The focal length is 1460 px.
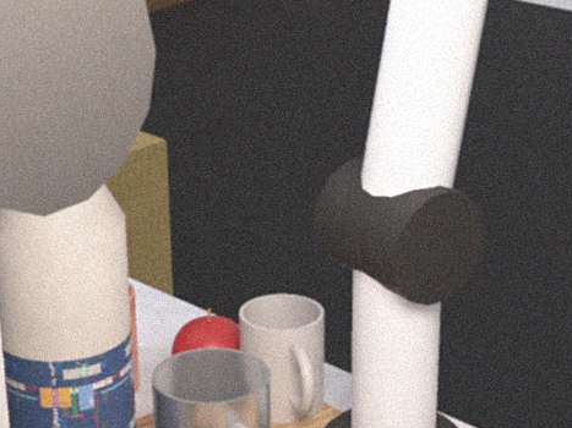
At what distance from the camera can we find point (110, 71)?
544 mm

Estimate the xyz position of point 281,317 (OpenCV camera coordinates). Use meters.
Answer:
(-0.004, 0.084, 1.184)

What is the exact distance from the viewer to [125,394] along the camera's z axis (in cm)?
95.6

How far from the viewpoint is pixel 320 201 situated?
1006 mm

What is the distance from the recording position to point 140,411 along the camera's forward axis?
1.17 m

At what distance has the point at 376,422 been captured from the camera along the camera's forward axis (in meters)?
1.03

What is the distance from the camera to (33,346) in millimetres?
915

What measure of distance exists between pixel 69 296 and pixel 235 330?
0.983 feet

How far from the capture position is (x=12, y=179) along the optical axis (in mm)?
518

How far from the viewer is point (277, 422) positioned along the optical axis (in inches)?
45.22

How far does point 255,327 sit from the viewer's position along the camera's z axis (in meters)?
1.12

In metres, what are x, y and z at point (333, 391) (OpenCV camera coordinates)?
(0.039, 0.147, 1.200)

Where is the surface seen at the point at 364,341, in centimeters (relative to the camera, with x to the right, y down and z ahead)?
(5.4, 8.9, 101.2)
